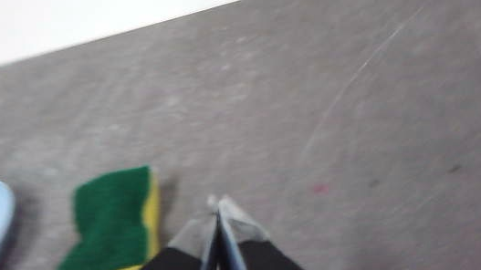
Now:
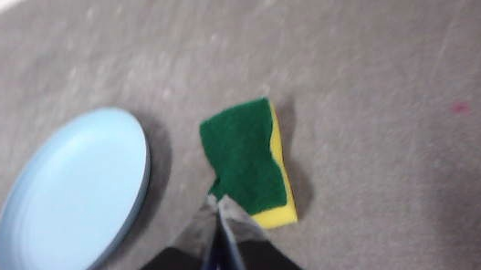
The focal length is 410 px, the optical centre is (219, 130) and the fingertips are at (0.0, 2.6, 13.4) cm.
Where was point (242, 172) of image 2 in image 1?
[107, 231]
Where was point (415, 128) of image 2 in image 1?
[281, 203]
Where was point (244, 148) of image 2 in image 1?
[115, 209]
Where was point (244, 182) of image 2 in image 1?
[106, 241]
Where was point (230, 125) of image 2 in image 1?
[106, 188]
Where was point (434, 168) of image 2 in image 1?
[296, 236]
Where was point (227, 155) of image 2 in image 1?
[97, 216]
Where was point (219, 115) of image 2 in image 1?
[97, 179]
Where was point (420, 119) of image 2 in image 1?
[286, 197]
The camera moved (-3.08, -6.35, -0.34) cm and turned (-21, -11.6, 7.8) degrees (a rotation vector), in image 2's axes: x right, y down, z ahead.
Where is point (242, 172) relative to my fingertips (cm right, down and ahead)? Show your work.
Same point in image 1: (107, 231)
Lens distortion: small
Corrected for the turn = (107, 231) rotated by (21, 11.6, -7.8) degrees = (199, 86)
Parallax in y = 86 - 172 = -86 px
Pixels from centre = 86 - 130 = -44 px
Depth = (focal length * move down - pixels from centre * move ahead) / parallax = (410 * (-6.35) - (-44) * (-0.34)) / (-86) = (-2603.5 - 14.96) / (-86) = -2618.46 / (-86) = 30.4 cm
Right of the camera = (x - centre x) * depth / focal length = (242 - 219) * 30.4 / 410 = 1.7 cm
Down from the camera = (y - centre y) * depth / focal length = (172 - 130) * 30.4 / 410 = 3.1 cm
Offset = (right, down, depth) - fingertips = (1.7, 3.1, 30.4) - (0.0, 2.6, 13.4) = (1.7, 0.5, 17.0) cm
Between the fingers? no
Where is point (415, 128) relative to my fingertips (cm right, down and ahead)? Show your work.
Same point in image 1: (281, 203)
Lens distortion: small
Corrected for the turn = (281, 203) rotated by (21, 11.6, -7.8) degrees = (371, 35)
Parallax in y = 35 - 128 = -93 px
Pixels from centre = 35 - 130 = -95 px
Depth = (focal length * move down - pixels from centre * move ahead) / parallax = (410 * (-6.35) - (-95) * (-0.34)) / (-93) = (-2603.5 - 32.3) / (-93) = -2635.8 / (-93) = 28.3 cm
Right of the camera = (x - centre x) * depth / focal length = (415 - 219) * 28.3 / 410 = 13.5 cm
Down from the camera = (y - centre y) * depth / focal length = (128 - 130) * 28.3 / 410 = -0.1 cm
Offset = (right, down, depth) - fingertips = (13.5, -0.1, 28.3) - (0.0, 2.6, 13.4) = (13.5, -2.7, 14.9) cm
Between the fingers? no
